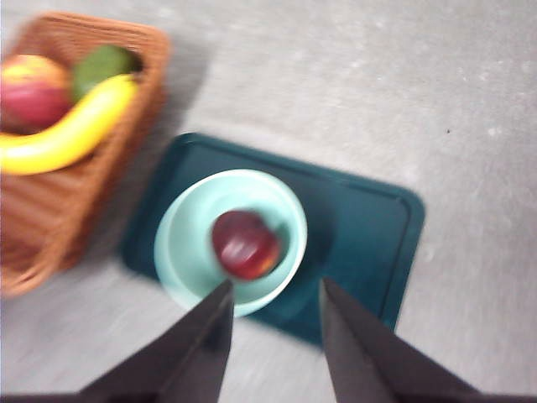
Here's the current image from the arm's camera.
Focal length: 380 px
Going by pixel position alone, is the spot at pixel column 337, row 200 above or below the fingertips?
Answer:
Above
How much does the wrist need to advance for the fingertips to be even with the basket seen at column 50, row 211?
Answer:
About 26.9 centimeters
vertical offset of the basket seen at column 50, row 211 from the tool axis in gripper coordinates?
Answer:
8.5 centimeters down
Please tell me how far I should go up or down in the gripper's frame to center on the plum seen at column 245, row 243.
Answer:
6.8 centimeters down
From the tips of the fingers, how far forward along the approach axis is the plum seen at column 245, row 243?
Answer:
About 16.2 centimeters
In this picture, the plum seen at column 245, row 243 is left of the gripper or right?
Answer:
Left
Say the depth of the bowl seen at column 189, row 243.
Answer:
About 33.3 centimeters
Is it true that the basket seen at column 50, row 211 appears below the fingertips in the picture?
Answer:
No
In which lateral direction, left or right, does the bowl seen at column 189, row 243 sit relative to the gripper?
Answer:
Left
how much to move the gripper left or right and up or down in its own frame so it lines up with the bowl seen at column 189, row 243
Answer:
7.6 centimeters left, 8.4 centimeters down
